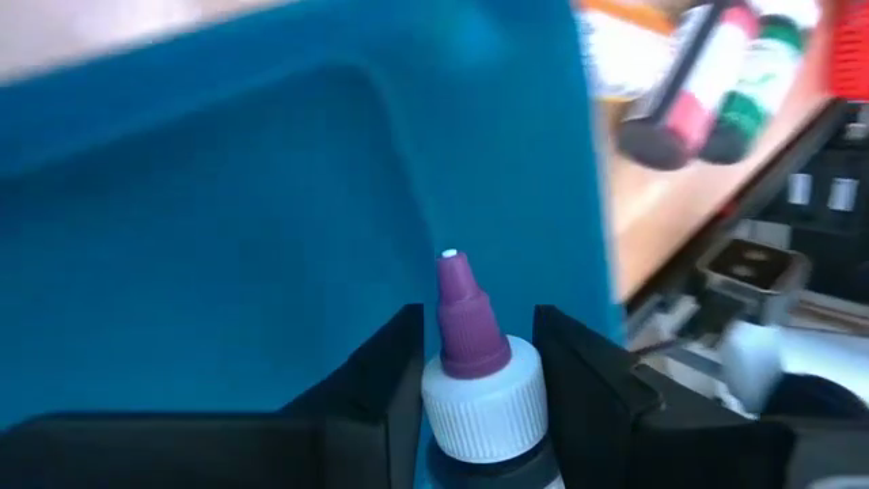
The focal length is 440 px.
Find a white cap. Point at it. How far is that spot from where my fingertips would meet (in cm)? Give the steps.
Where the fingertips would meet: pixel (479, 325), depth ≈ 11.0 cm
White cap: pixel (486, 414), depth ≈ 8.2 cm
Ahead = object depth - fingertip depth = 8.2 - 11.0 = -2.8 cm
Right of the fingertips ≈ -0.1 cm
Down from the fingertips ≈ 1.2 cm
Total distance = √(ahead² + right² + down²) = √((-2.8)² + (-0.1)² + 1.2²) = 3.0 cm
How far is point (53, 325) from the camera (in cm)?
10.1
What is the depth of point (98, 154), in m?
0.10
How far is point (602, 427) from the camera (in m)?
0.07
